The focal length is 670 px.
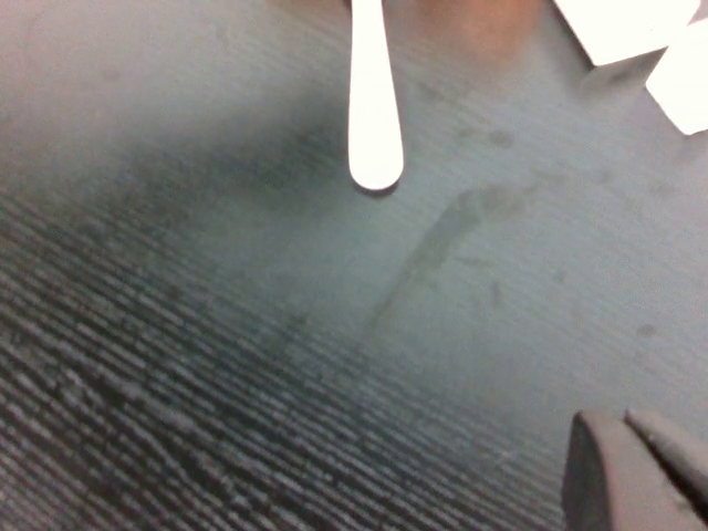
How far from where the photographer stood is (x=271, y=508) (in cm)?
23.3

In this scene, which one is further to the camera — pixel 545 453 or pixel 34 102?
pixel 34 102

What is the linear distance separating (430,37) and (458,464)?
19.7cm

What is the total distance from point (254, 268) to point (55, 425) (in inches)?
3.61

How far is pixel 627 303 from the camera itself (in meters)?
0.269

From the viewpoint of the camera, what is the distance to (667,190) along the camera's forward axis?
11.43 inches

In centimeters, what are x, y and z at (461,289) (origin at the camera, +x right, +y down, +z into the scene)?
(4.4, 0.4, 26.8)

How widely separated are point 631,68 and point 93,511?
0.295 metres

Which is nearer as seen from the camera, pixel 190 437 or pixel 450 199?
pixel 190 437

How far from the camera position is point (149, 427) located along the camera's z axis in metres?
0.242

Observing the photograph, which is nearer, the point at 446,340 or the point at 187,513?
the point at 187,513

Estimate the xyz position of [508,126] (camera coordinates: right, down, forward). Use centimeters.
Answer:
(7.0, -6.8, 30.1)

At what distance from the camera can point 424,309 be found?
0.867 ft

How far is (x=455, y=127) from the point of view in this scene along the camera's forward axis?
11.78 inches

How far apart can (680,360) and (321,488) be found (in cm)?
14.5

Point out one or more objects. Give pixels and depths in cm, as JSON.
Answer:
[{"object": "fork", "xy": [373, 111], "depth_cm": 30.1}]

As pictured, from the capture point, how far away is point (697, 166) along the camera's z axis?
0.971ft

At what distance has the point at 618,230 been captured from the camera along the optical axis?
282 millimetres
